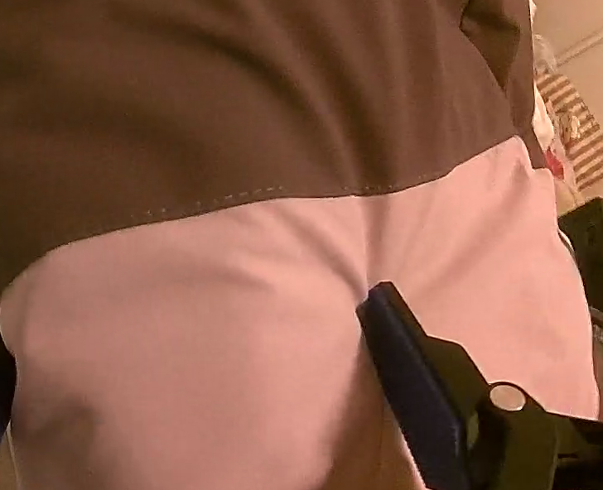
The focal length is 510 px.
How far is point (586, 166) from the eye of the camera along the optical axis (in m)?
1.248

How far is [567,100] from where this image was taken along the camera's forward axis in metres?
1.238

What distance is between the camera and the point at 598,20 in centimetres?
118.1

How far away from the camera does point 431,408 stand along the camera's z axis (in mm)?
88
